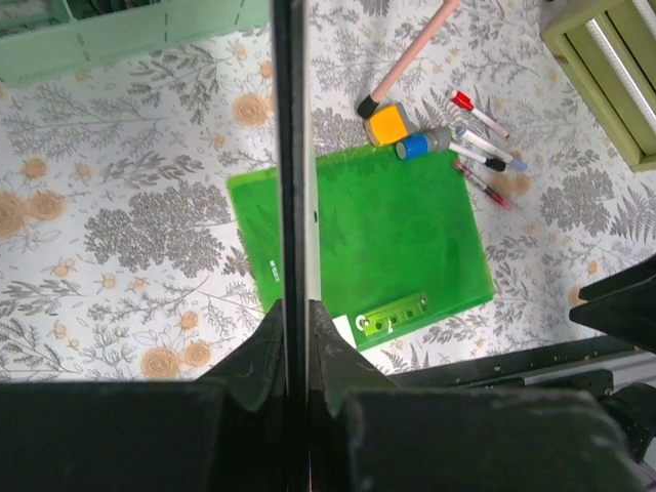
Is it the surface at column 316, row 381 or the surface at column 22, row 267 that's farther from the camera?
The surface at column 22, row 267 sits farther back.
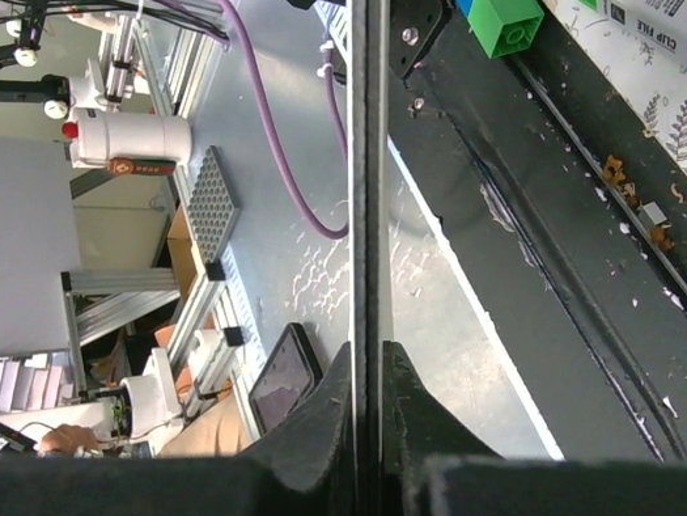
Is it the surface at column 52, row 53 or the surface at column 107, row 271 that's farther from the camera?
The surface at column 107, row 271 sits farther back.
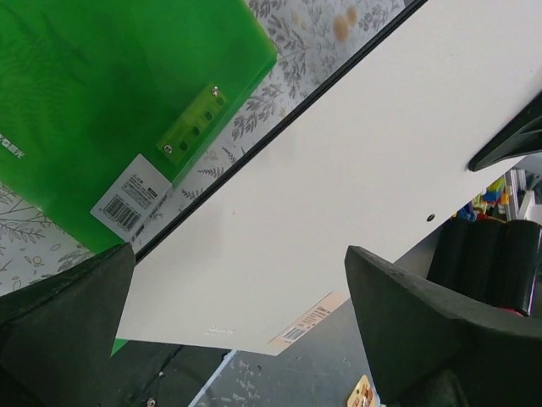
Is it the surface at column 266, row 269 or the surface at column 201, row 144 that's farther from the camera?
The surface at column 201, row 144 sits farther back.
